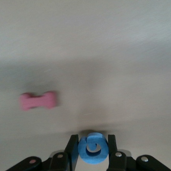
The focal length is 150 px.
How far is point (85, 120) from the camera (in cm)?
16.3
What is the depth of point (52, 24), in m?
0.14
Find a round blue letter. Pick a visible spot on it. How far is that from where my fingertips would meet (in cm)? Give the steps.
Where the fingertips would meet: at (92, 142), depth ≈ 16.4 cm
Round blue letter: at (91, 149), depth ≈ 14.9 cm
Forward = object depth − fingertip depth = 14.9 − 16.4 = -1.5 cm
Right of the fingertips ≈ 0.0 cm
Down from the fingertips ≈ 0.1 cm
Straight-line distance = √(forward² + right² + down²) = √((-1.5)² + 0.0² + 0.1²) = 1.5 cm
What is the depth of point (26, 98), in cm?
14.5
